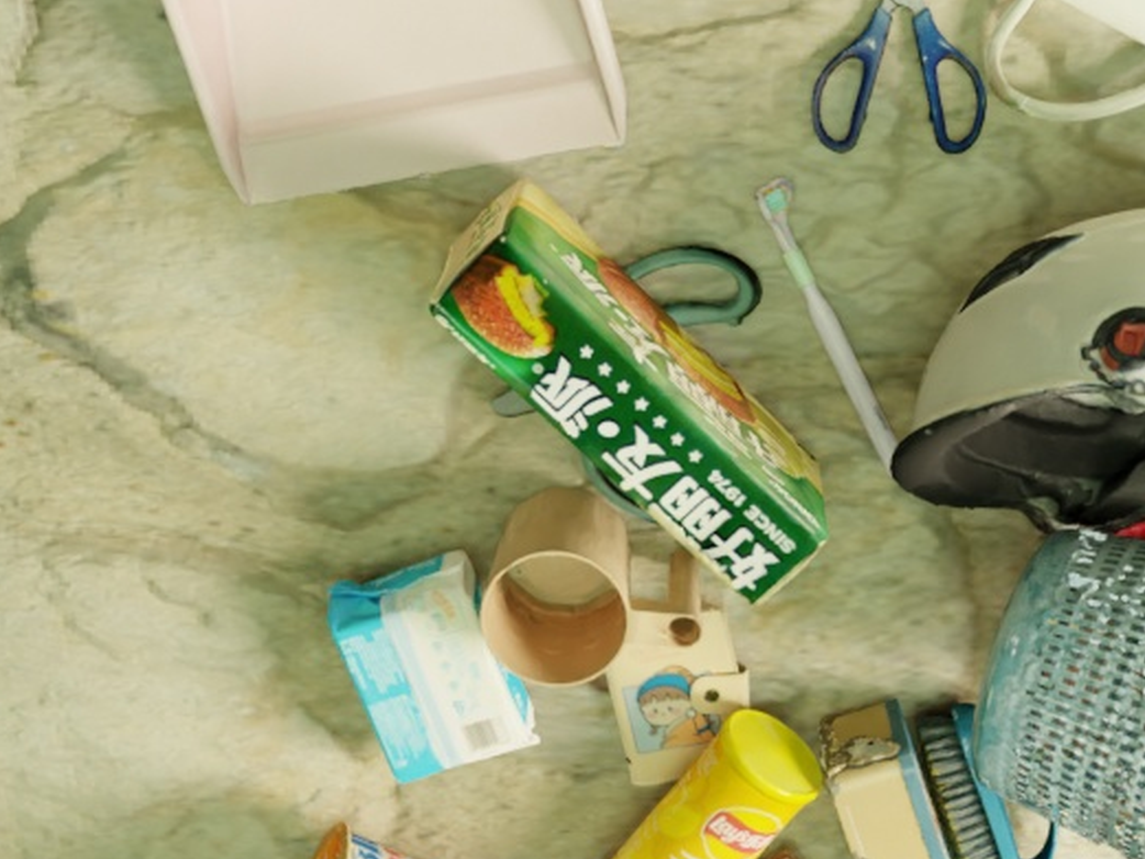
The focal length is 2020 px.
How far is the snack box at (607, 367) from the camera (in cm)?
108.4
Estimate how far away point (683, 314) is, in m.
1.15
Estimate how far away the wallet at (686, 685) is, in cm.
124.3
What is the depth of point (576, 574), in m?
1.12
